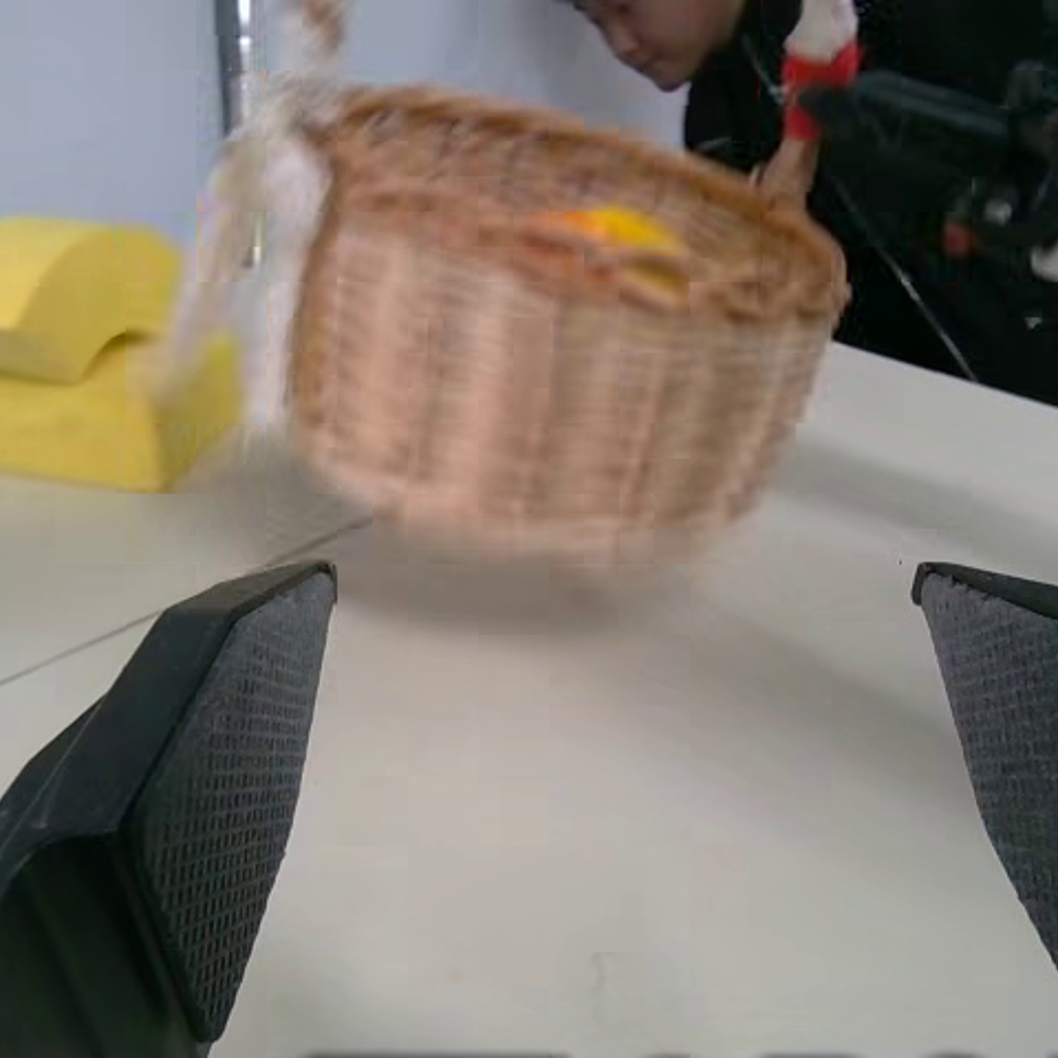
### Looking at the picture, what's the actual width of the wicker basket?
about 16.7 cm

